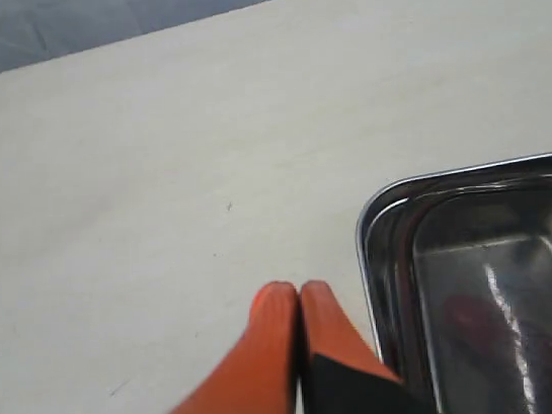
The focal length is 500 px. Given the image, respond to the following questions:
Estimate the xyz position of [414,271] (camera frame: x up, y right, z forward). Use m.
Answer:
(-0.039, 0.084, 0.302)

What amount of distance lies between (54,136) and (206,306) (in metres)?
0.223

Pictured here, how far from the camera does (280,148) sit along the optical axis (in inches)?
15.04

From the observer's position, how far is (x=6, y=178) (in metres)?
0.415

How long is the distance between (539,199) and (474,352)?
0.308 feet

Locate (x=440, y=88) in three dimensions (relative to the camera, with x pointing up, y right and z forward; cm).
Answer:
(9.3, 12.9, 38.8)

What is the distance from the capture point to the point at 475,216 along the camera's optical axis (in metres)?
0.292

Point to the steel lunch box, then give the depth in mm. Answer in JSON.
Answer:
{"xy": [375, 221], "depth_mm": 259}

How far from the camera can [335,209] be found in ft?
1.124

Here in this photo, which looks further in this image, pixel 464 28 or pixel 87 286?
pixel 464 28

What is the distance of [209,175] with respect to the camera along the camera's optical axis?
0.380m

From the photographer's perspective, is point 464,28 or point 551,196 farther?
point 464,28

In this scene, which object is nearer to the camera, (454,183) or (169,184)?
(454,183)

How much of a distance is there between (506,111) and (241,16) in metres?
0.266

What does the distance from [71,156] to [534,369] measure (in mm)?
363

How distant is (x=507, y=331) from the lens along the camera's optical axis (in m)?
0.282

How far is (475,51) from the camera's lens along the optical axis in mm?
403

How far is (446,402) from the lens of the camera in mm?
267
